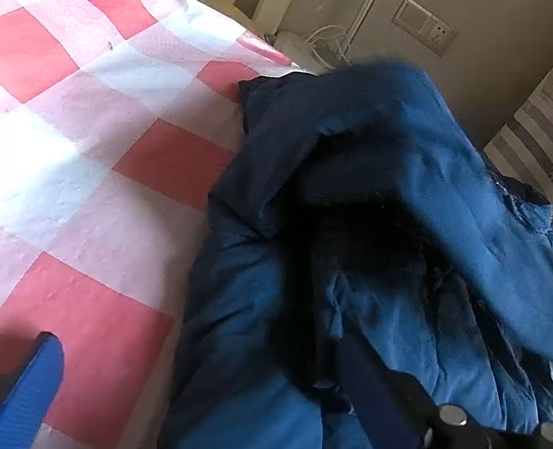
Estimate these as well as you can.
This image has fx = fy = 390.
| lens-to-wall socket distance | 0.901 metres. |
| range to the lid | Not visible. |
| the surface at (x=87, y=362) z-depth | 0.116 metres. |
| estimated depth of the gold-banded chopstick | No gold-banded chopstick visible. |
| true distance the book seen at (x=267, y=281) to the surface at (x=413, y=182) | Not found. |
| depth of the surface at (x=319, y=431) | 0.110 metres. |
